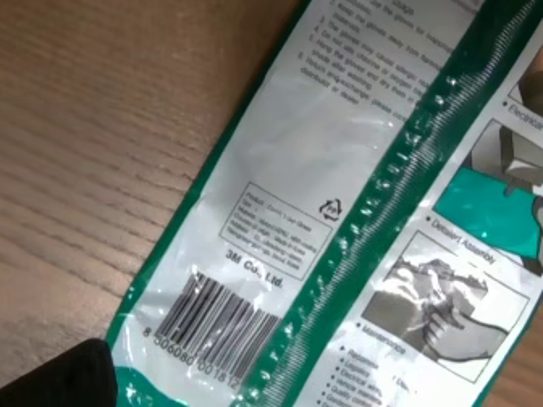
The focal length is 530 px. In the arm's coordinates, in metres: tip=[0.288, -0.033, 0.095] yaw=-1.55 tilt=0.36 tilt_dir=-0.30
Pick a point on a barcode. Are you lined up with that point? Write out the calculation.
Barcode: at (214, 331)
Going straight down, the gripper lands at: (297, 248)
Error right in the image ≈ -0.031 m
Error up in the image ≈ -0.031 m
Image right, in the arm's axes = (cos(yaw), sin(yaw)) = (cos(-1.55), sin(-1.55)) = (0.021, -1.000)
Image up, in the arm's axes = (-sin(yaw), cos(yaw)) = (1.000, 0.021)
Move = error right * image right + error up * image up = -0.031 * (0.021, -1.000) + (-0.031) * (1.000, 0.021) = (-0.032, 0.030) m
New position = tip + move = (0.288, -0.033) + (-0.032, 0.030) = (0.256, -0.003) m
Distance to move = sqrt((-0.032)^2 + 0.030^2) = 0.044 m
Lined up (within 0.02 m)? 0.044 >= 0.02, so no
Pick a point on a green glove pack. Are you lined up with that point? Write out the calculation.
Green glove pack: at (511, 16)
Going straight down, the gripper lands at: (297, 248)
Error right in the image ≈ 0.072 m
Error up in the image ≈ 0.082 m
Image right, in the arm's axes = (cos(yaw), sin(yaw)) = (cos(-1.55), sin(-1.55)) = (0.021, -1.000)
Image up, in the arm's axes = (-sin(yaw), cos(yaw)) = (1.000, 0.021)
Move = error right * image right + error up * image up = 0.072 * (0.021, -1.000) + 0.082 * (1.000, 0.021) = (0.084, -0.070) m
New position = tip + move = (0.288, -0.033) + (0.084, -0.070) = (0.372, -0.103) m
Distance to move = sqrt(0.084^2 + (-0.070)^2) = 0.109 m
Lined up (within 0.02 m)? 0.109 >= 0.02, so no
